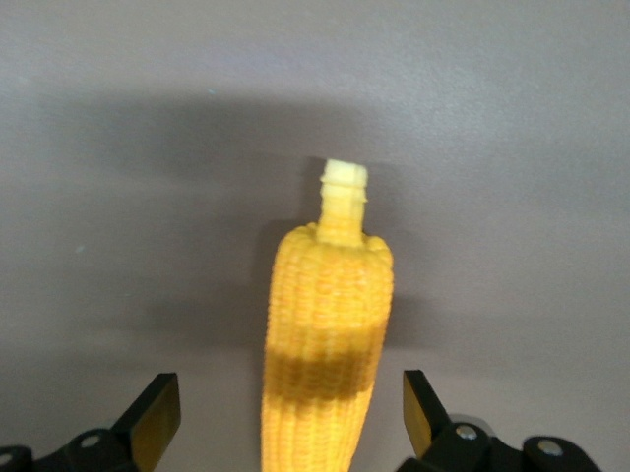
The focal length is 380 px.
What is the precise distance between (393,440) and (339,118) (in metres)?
0.175

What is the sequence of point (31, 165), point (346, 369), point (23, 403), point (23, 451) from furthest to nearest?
1. point (23, 403)
2. point (31, 165)
3. point (346, 369)
4. point (23, 451)

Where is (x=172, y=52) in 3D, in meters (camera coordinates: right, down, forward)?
(-0.061, -0.078, 0.158)

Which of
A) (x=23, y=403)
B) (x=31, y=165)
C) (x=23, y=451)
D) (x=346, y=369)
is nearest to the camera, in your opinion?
(x=23, y=451)

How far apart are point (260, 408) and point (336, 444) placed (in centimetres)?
6.1

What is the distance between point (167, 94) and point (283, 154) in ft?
0.183

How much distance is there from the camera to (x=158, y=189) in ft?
0.575

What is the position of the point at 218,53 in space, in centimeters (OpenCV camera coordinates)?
(-4.1, -7.7, 15.8)

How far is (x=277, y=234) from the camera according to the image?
180 mm

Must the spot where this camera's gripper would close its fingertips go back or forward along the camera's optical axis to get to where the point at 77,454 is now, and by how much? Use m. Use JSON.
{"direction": "back", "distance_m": 0.067}

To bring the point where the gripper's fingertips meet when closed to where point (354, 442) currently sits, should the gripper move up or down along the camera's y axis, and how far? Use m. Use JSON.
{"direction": "down", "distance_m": 0.033}

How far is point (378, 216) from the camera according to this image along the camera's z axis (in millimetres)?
176

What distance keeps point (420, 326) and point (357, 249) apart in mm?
68

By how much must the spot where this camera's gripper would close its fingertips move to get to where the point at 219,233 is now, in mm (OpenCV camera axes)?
(-36, -62, 17)

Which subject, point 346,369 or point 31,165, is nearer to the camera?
point 346,369

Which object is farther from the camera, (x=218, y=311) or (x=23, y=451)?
(x=218, y=311)

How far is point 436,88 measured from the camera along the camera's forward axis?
0.159m

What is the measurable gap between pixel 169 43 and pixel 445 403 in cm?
22.0

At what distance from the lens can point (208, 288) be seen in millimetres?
189

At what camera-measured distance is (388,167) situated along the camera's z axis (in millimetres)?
169

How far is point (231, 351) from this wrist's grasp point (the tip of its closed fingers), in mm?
49

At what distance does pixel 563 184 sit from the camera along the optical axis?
169 millimetres

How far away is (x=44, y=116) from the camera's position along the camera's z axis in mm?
167

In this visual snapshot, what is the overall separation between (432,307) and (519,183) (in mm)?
70

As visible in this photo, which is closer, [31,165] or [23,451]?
[23,451]

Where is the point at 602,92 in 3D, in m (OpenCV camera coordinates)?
(0.119, -0.060, 0.158)

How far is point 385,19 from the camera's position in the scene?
0.152 metres
